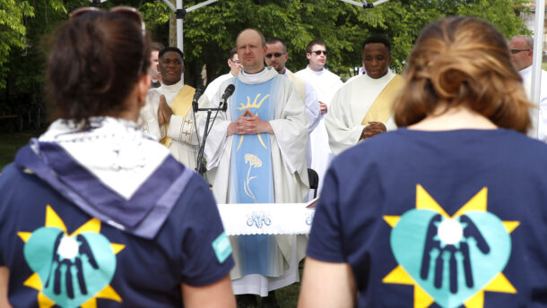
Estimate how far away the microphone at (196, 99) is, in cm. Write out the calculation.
Edge pixels: (199, 85), (196, 112)
Actual size parallel to the image plane ≈ 19.5 cm
Size in pixels = √((199 − 196)² + (112 − 85)²) = 27 px
Focal length ≈ 690 px
Depth = focal length × actual size / size in pixels = 690 × 19.5 / 27 = 498.3 cm
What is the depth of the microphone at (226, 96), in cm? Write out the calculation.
Edge pixels: (233, 84), (221, 110)
Actual size parallel to the image plane ≈ 20.1 cm
Size in pixels = √((233 − 221)² + (110 − 84)²) = 29 px
Depth = focal length × actual size / size in pixels = 690 × 20.1 / 29 = 478.2 cm
